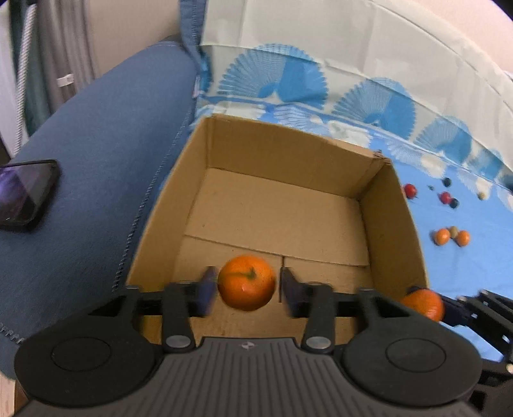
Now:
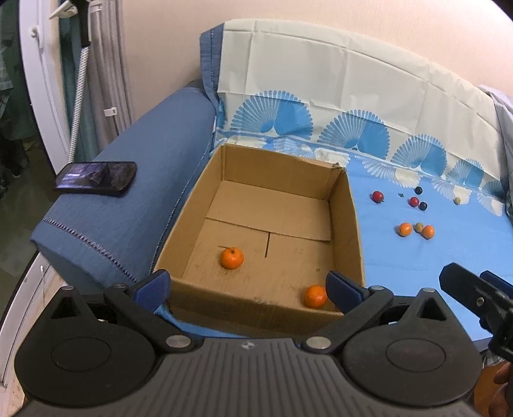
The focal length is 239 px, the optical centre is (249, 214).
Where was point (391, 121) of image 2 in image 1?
[420, 96]
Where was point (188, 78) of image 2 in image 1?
[166, 31]
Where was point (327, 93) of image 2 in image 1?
[348, 53]
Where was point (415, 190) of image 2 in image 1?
[444, 182]
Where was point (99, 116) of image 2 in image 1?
[53, 87]
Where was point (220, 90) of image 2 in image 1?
[204, 43]
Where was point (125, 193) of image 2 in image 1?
[40, 223]
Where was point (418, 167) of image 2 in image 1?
[442, 152]
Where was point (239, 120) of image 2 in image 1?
[230, 81]
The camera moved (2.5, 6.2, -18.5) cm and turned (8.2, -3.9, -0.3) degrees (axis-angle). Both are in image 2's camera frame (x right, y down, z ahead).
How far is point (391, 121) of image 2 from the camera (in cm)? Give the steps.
Same point in image 1: (420, 96)
Lens distortion: too large to triangulate
Depth by eye ≈ 67.8 cm
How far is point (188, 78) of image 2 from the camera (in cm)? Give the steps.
Same point in image 1: (166, 31)
Lens distortion: too large to triangulate
Depth by eye ≈ 86.1 cm
